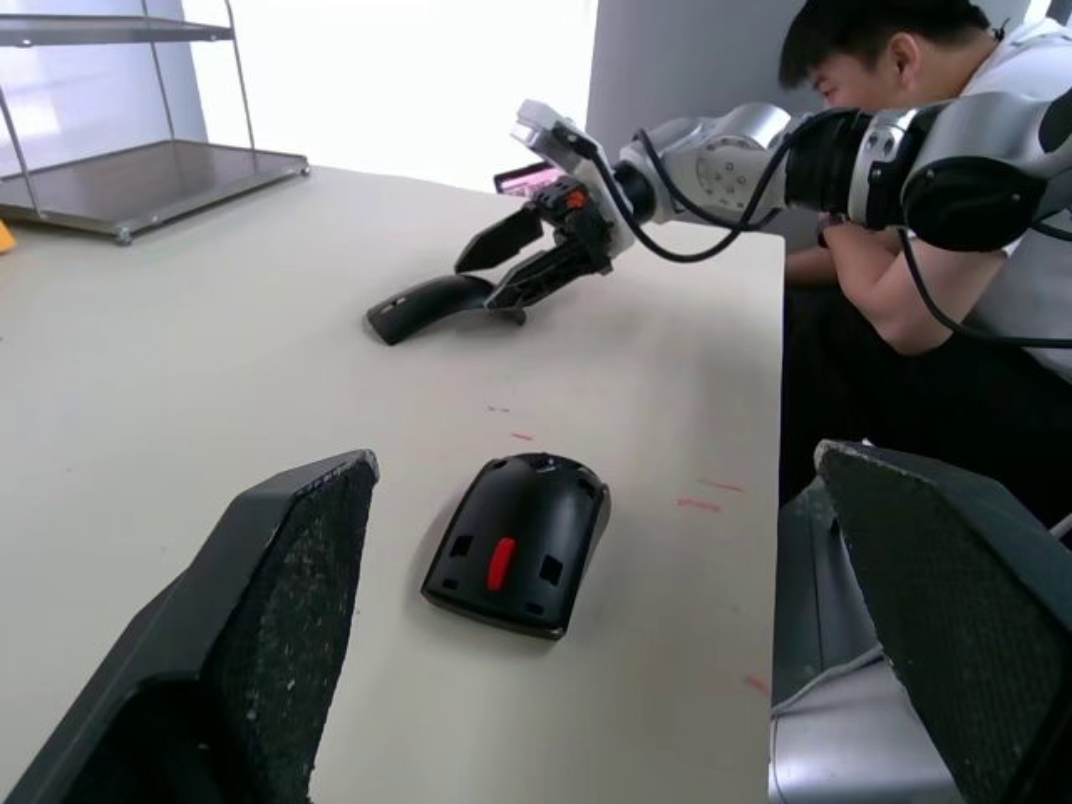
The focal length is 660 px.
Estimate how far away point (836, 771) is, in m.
0.421
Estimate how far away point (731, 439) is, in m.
0.370
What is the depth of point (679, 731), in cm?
21.8
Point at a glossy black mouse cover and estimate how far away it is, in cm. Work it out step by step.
Position in the image: (520, 543)
Edge pixels: (454, 514), (587, 564)
Apparent size = √((587 − 454)² + (564 − 514)²) = 142 px
Real size ≈ 5.7 cm
Depth = focal length × real size ÷ apparent size = 660 × 5.7 ÷ 142 = 26.5 cm
